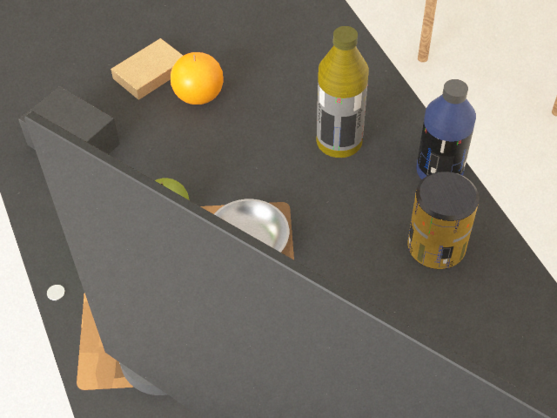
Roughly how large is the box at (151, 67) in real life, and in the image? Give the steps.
True size ~ 9.8 cm
Edge pixels: (122, 86), (177, 51)
Size in the image = sqrt((177 - 122)**2 + (86 - 51)**2) = 65 px
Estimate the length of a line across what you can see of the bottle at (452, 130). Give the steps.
True size ~ 6.2 cm
Edge pixels: (423, 126), (471, 134)
Size in the image = sqrt((471 - 423)**2 + (134 - 126)**2) = 49 px
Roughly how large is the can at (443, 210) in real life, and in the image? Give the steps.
True size ~ 12.4 cm
Edge pixels: (429, 266), (453, 172)
Size in the image = sqrt((453 - 429)**2 + (266 - 172)**2) = 97 px
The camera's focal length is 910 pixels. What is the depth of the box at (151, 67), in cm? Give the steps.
Distance from the camera = focal length * true size / size in the image = 910 * 9.8 / 65 = 137.2 cm
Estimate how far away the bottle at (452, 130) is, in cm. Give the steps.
Distance from the camera = focal length * true size / size in the image = 910 * 6.2 / 49 = 115.1 cm
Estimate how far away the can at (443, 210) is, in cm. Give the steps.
Distance from the camera = focal length * true size / size in the image = 910 * 12.4 / 97 = 116.3 cm
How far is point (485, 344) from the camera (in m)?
1.080
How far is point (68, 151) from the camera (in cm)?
65.0
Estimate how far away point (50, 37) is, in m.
1.416
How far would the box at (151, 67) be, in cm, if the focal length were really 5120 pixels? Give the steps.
Distance from the camera = focal length * true size / size in the image = 5120 * 9.8 / 65 = 771.9 cm
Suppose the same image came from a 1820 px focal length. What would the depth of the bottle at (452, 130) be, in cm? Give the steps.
Distance from the camera = focal length * true size / size in the image = 1820 * 6.2 / 49 = 230.3 cm
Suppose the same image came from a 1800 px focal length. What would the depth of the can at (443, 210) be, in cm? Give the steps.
Distance from the camera = focal length * true size / size in the image = 1800 * 12.4 / 97 = 230.1 cm
